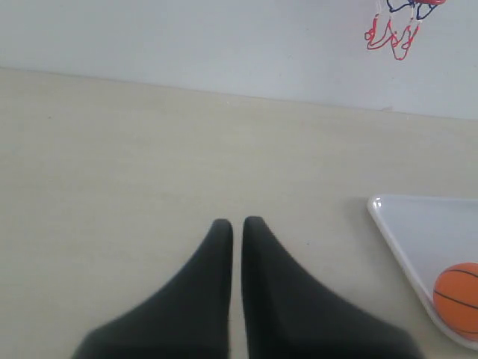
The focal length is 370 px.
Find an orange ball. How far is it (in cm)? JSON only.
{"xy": [457, 298], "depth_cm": 30.4}
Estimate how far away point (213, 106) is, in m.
0.64
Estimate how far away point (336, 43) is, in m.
0.65
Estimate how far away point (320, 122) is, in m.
0.65
